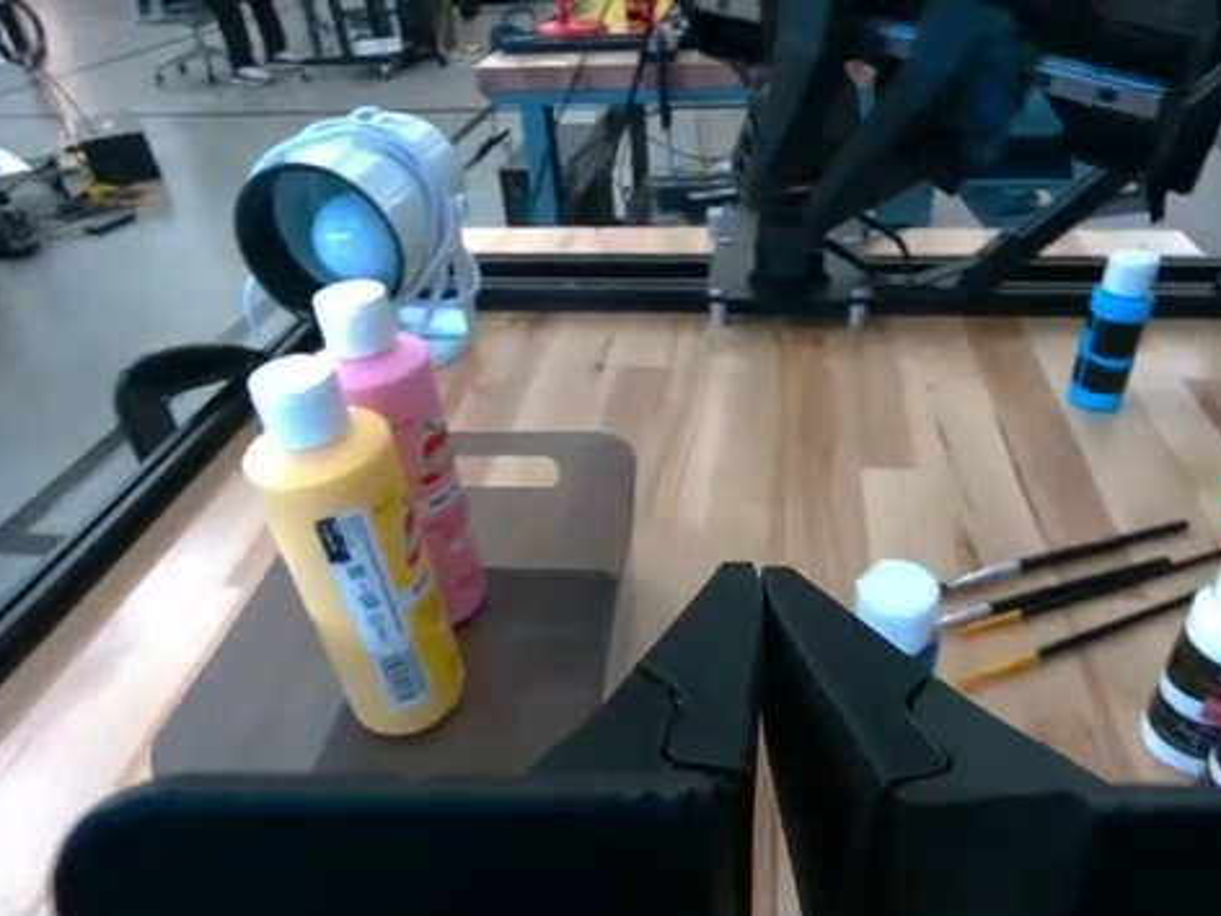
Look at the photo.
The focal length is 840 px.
Prompt: Relative to where the thin dark-handled paintbrush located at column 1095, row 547 is in the frame, is the tall pink bottle located at column 381, row 358 up or down?
Response: Up

Prompt: To bring the tall yellow-orange bottle located at column 324, row 467 to the thin dark-handled paintbrush, should the robot move it toward the left or the right side of the image?
Response: Right

Prompt: Toward the tall pink bottle located at column 381, row 358: must the thin dark-handled paintbrush shift left or right in the frame?
Response: Left

Prompt: Quick check: is the tall yellow-orange bottle located at column 324, row 467 narrow enough for fingers that open to 2.9 in? Return a boolean.
Response: True

